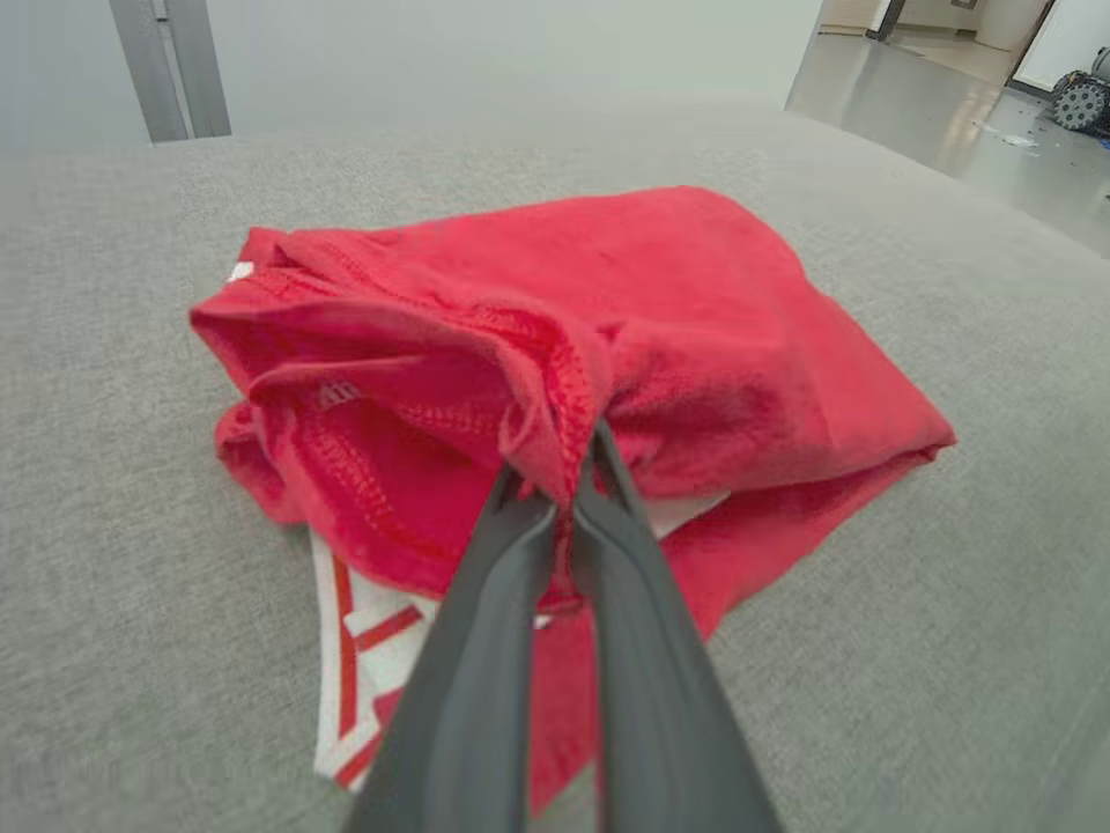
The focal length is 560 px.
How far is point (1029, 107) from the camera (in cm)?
311.7
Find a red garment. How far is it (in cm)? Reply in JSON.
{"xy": [744, 400], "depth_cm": 13.4}
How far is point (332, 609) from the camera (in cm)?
13.4
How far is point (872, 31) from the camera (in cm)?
368.0
